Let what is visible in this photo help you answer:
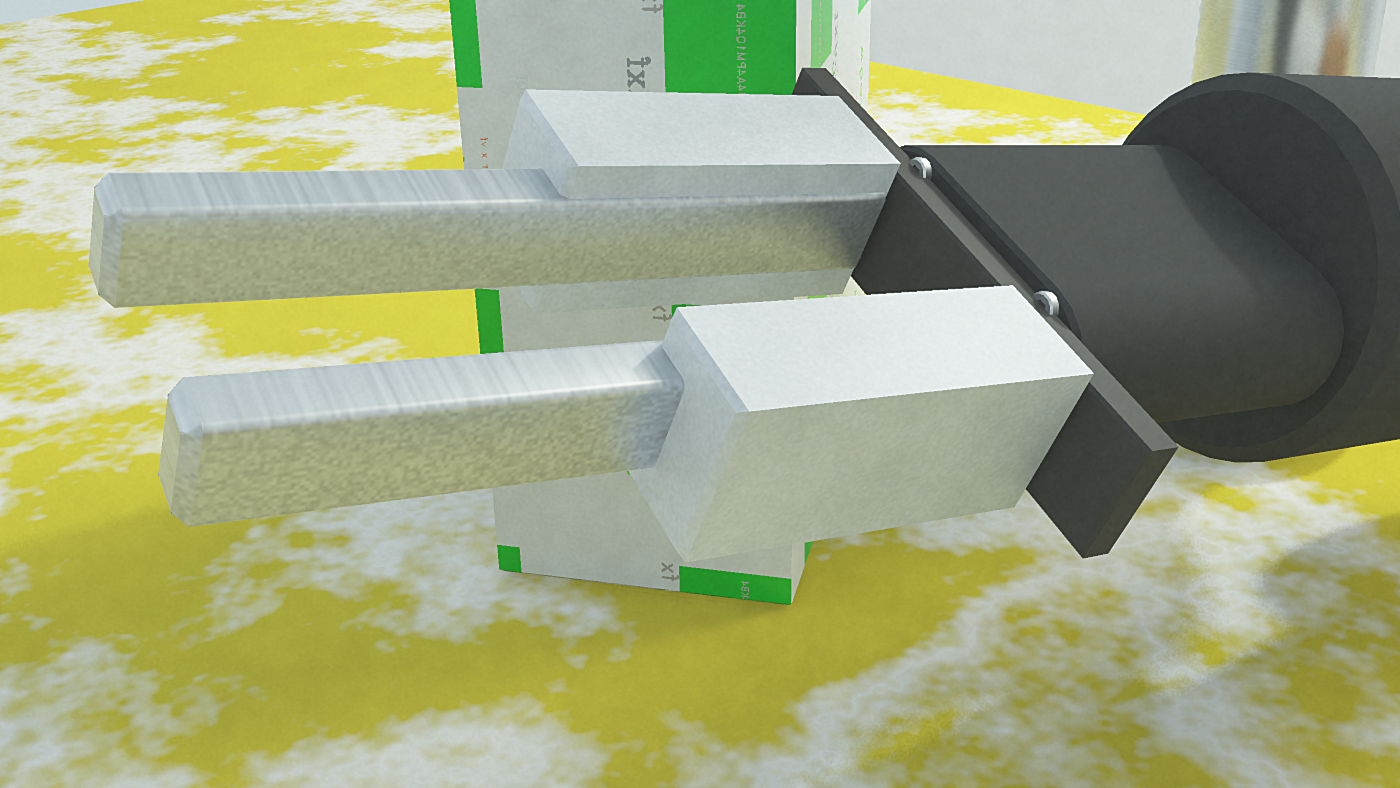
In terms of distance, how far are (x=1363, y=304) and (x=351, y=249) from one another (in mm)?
159

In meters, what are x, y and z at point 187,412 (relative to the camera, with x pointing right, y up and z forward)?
(-0.053, -0.002, 0.158)

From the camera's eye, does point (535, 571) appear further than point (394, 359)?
No

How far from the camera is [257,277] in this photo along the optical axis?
0.193 m

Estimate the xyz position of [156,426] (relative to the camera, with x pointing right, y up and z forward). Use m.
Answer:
(-0.148, -0.009, 0.418)

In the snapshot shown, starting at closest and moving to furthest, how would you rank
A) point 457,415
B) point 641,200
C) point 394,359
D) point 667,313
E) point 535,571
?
point 457,415, point 641,200, point 667,313, point 535,571, point 394,359

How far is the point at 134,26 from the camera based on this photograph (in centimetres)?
88.6

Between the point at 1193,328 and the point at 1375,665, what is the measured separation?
0.120 meters

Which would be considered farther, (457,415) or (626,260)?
(626,260)

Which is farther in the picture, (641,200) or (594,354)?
(641,200)

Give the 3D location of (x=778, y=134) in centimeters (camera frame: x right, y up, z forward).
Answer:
(1.2, 3.9, 23.1)

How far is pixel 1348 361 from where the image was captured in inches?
9.81

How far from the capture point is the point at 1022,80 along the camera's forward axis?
121.83 inches

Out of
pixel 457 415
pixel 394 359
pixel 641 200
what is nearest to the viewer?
pixel 457 415

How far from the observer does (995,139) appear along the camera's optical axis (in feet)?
2.129

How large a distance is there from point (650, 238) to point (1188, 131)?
110 millimetres

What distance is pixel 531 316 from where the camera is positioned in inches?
12.49

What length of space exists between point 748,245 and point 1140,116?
49.3 cm

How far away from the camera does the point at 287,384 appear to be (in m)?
0.164

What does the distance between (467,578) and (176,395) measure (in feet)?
0.625

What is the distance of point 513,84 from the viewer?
296 millimetres

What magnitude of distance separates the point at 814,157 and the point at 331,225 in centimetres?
7.4

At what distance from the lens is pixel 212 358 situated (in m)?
0.458
